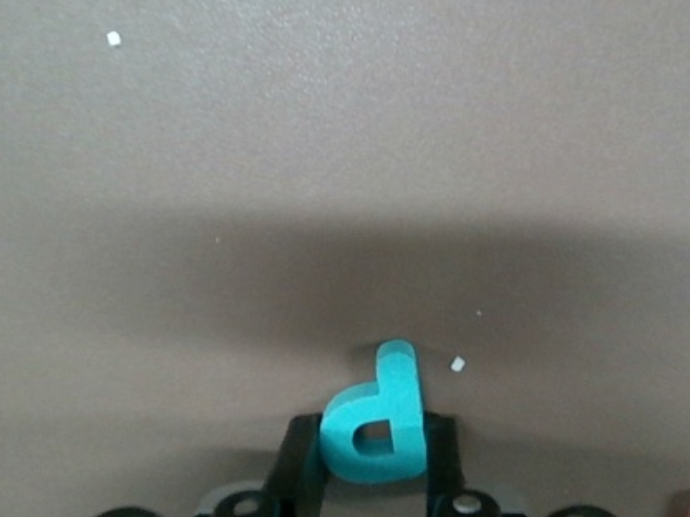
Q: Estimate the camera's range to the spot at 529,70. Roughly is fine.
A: 0.14 metres
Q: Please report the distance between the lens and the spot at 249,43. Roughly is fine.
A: 0.14 metres
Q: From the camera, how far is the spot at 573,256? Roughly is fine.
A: 0.15 metres
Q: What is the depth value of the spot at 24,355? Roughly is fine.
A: 0.16 metres
